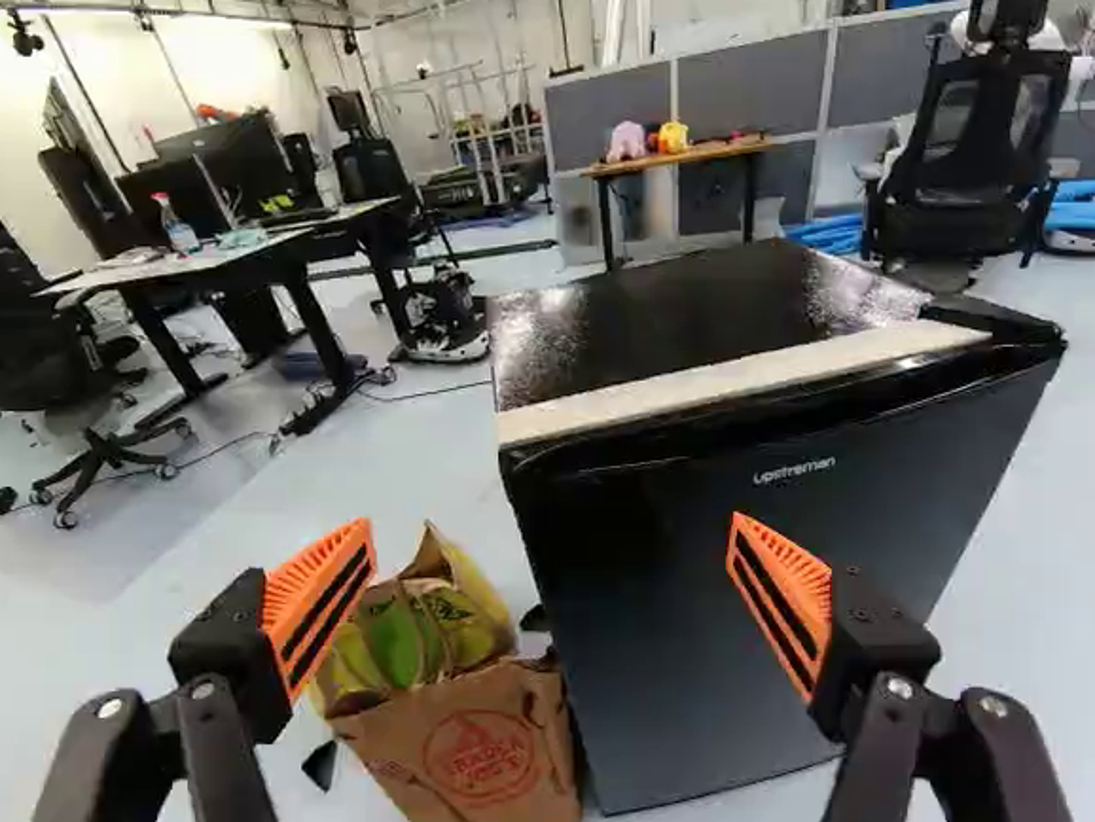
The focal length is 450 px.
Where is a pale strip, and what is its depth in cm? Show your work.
Position in the image: (813, 362)
Opposite edges: (499, 430), (963, 327)
Apparent span = sqrt((963 - 499)**2 + (430 - 327)**2) = 475 px
Actual span ~ 40.6 cm
Depth = focal length * actual span / apparent span = 450 * 40.6 / 475 = 38.5 cm
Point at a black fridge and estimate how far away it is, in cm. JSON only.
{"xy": [770, 381], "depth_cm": 36.0}
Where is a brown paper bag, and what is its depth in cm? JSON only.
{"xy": [472, 752], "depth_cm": 71.2}
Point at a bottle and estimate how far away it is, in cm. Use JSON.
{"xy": [180, 235], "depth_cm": 169.8}
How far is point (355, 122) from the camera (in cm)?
215.2
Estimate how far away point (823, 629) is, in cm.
11.8
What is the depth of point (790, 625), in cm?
13.3
